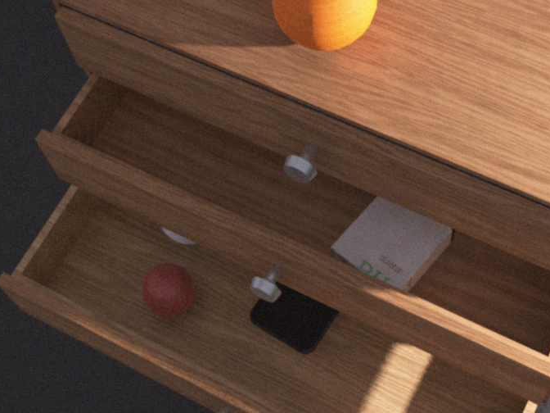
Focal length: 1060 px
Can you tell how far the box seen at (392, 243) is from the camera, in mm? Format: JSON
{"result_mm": 918}
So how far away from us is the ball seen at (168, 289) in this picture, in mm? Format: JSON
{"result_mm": 994}
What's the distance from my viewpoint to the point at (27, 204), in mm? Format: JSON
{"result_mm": 2391}
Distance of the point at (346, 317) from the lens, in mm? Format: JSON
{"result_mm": 1017}
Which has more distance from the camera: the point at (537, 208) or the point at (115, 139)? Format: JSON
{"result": "point at (115, 139)"}
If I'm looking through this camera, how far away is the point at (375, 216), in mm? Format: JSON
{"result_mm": 930}
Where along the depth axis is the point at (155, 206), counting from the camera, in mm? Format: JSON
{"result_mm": 936}
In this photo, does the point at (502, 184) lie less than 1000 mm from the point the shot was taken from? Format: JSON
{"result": true}
